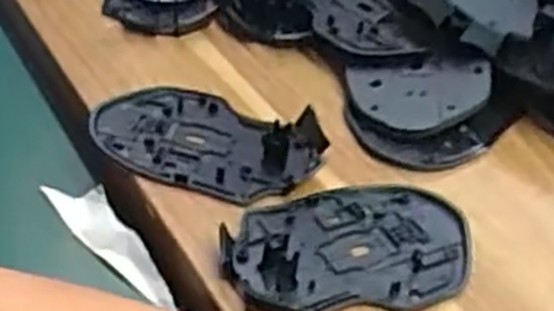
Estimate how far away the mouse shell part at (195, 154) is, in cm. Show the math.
Edge pixels: (89, 130), (321, 163)
Physical size ≈ 11.8 cm
Size in pixels = √((321 - 89)² + (163 - 130)²) = 234 px
Focal length ≈ 900 px
Depth = focal length × physical size / size in pixels = 900 × 11.8 / 234 = 45.4 cm
